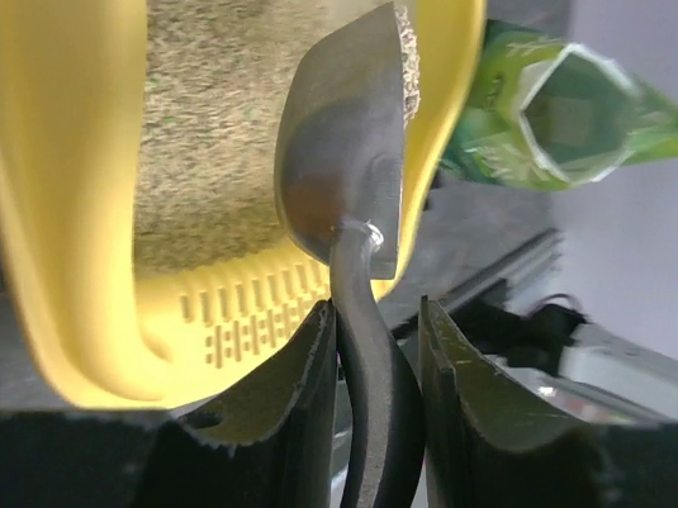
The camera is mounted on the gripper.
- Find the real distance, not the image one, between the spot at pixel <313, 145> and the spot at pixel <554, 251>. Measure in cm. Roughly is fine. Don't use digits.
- Eighty-seven centimetres
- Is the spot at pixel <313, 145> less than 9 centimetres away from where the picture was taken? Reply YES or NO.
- NO
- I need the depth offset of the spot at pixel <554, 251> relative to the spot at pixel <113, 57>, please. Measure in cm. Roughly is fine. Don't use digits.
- Seventy-five centimetres
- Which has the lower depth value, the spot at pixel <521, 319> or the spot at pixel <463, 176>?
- The spot at pixel <463, 176>
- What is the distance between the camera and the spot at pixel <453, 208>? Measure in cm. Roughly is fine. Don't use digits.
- Sixty-five centimetres
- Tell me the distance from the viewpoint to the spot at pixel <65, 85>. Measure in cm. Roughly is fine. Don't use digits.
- Twenty centimetres
